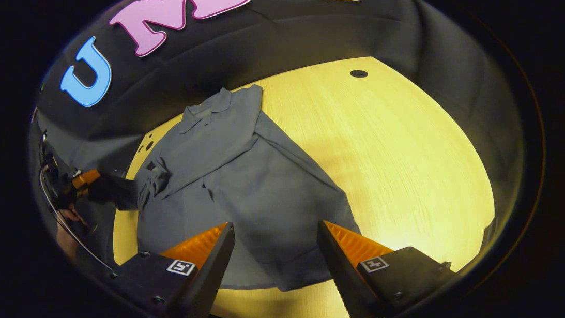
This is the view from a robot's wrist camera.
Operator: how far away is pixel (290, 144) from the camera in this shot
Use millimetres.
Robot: Close to 310 mm.
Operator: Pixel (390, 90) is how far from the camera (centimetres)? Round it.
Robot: 32 cm.
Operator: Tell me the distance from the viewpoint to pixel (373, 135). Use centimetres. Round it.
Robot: 27 cm, roughly.
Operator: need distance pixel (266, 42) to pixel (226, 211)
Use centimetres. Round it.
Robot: Straight line: 50 cm.
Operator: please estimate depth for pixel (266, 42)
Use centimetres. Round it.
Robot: The depth is 36 cm.
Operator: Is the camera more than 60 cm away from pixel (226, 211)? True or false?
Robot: False.
